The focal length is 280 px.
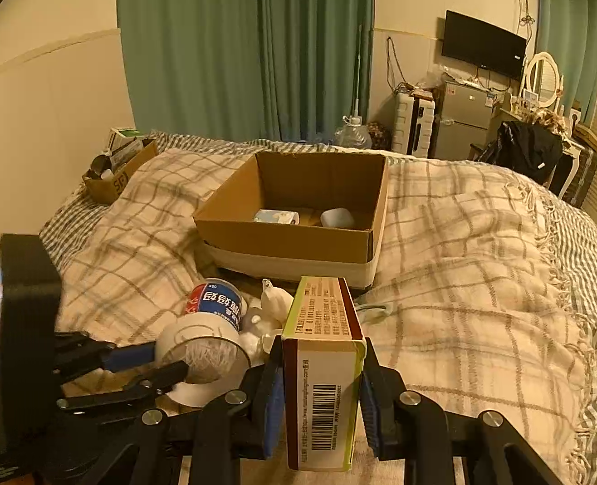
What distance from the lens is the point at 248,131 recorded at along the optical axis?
213.6cm

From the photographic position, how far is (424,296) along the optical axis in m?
0.260

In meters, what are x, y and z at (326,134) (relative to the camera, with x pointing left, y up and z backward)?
(-0.230, 0.960, -2.345)

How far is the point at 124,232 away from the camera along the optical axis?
14.25 inches

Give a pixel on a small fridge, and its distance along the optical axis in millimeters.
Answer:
(463, 118), 1636 millimeters

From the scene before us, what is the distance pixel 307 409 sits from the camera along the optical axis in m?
0.089

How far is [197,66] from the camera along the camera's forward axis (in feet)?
4.164

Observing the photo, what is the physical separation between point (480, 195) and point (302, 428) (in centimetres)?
43.9

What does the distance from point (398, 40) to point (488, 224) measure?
7.223 ft

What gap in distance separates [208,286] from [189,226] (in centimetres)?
15.3

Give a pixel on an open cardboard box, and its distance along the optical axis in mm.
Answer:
(296, 236), 292 mm

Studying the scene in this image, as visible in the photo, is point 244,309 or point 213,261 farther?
point 213,261

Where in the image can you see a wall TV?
(484, 45)

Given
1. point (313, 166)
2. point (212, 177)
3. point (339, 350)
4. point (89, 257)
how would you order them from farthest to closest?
point (212, 177) → point (313, 166) → point (89, 257) → point (339, 350)

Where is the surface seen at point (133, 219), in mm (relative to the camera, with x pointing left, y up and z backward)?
(282, 46, -419)

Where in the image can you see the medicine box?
[323, 376]

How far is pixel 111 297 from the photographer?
264mm

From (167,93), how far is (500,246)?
1412 mm

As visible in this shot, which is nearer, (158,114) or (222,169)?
(222,169)

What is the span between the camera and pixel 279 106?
233.8 cm

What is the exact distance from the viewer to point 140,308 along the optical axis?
10.51 inches
